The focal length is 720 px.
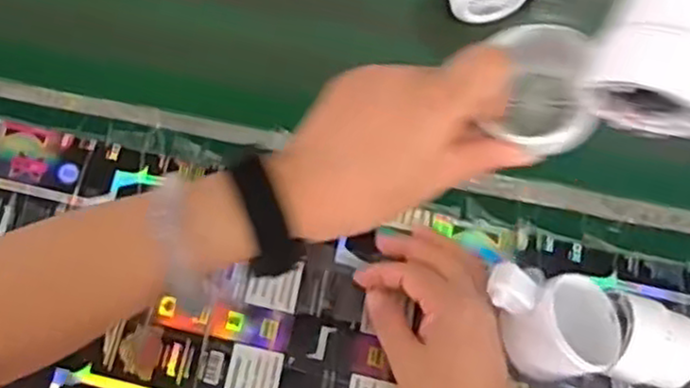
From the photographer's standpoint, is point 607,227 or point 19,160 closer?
point 19,160

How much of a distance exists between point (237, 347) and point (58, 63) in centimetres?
46.5

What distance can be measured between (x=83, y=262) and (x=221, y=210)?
75mm

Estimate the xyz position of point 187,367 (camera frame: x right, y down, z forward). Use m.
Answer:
(-0.107, 0.118, 0.477)

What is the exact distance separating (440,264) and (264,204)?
0.174 m

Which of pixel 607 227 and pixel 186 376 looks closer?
pixel 186 376

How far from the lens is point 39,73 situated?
0.770 meters

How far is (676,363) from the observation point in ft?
1.591

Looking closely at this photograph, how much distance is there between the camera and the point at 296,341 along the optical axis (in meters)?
0.495

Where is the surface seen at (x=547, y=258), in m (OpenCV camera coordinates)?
(0.136, 0.045, 0.539)

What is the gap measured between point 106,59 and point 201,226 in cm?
55.8

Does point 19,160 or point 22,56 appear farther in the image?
point 22,56

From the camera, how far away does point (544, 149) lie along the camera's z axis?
1.261ft

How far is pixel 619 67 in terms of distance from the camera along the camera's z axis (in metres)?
0.345

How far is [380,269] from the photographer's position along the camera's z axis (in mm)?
487

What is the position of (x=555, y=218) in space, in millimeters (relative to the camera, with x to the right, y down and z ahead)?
(146, 18, 557)

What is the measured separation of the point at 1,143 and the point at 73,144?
55 millimetres

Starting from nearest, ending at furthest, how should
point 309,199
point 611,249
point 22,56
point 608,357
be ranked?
point 309,199
point 608,357
point 611,249
point 22,56

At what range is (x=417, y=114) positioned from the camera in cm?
34.6

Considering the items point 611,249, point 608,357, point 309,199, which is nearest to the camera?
point 309,199

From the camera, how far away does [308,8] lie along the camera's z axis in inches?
26.80

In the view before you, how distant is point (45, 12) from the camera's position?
29.06 inches

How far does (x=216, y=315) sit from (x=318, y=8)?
0.326 metres
